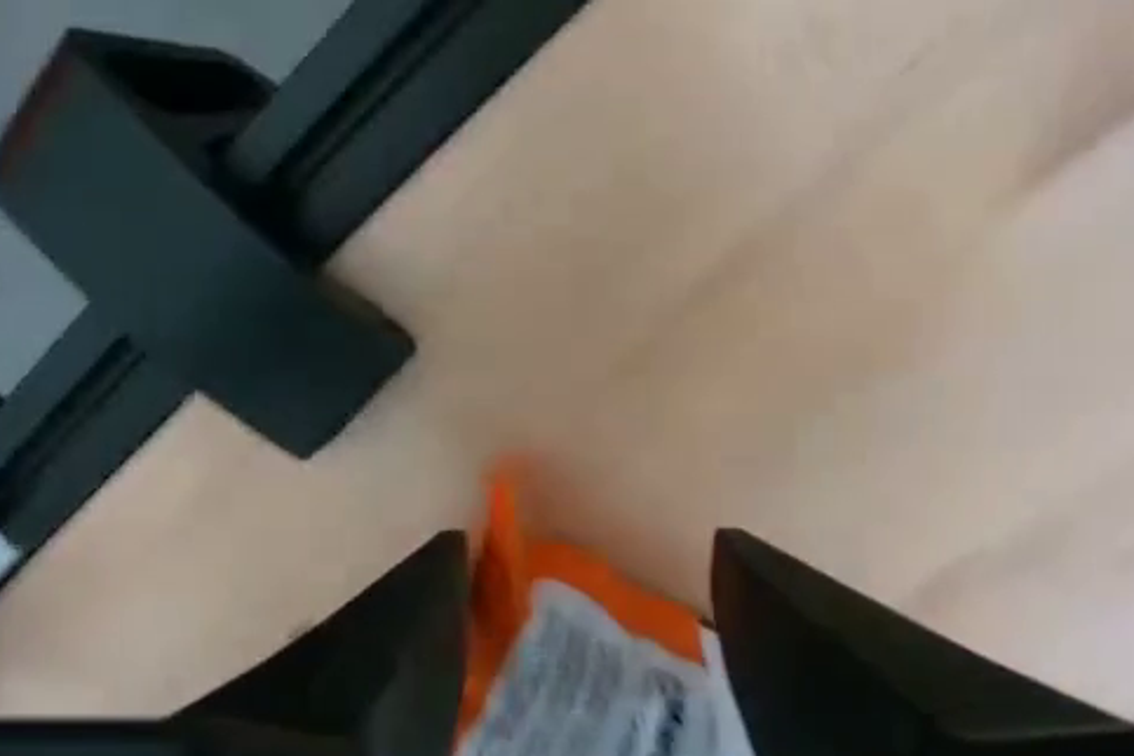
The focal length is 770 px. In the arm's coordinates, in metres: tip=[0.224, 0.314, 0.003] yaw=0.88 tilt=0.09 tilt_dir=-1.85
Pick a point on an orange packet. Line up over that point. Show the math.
Orange packet: pixel (590, 682)
Going straight down, the gripper lands at: (600, 508)
Error right in the image ≈ -0.001 m
Error up in the image ≈ -0.014 m
Image right, in the arm's axes = (cos(yaw), sin(yaw)) = (cos(0.88), sin(0.88)) = (0.637, 0.771)
Image up, in the arm's axes = (-sin(yaw), cos(yaw)) = (-0.771, 0.637)
Move = error right × image right + error up × image up = -0.001 × (0.637, 0.771) + (-0.014) × (-0.771, 0.637) = (0.010, -0.010) m
Goal = tip + move = (0.224, 0.314) + (0.010, -0.010) = (0.234, 0.304) m
Length of the move = √(0.010² + (-0.010)²) = 0.014 m
Lined up already (within 0.02 m)? 0.014 < 0.02, so yes
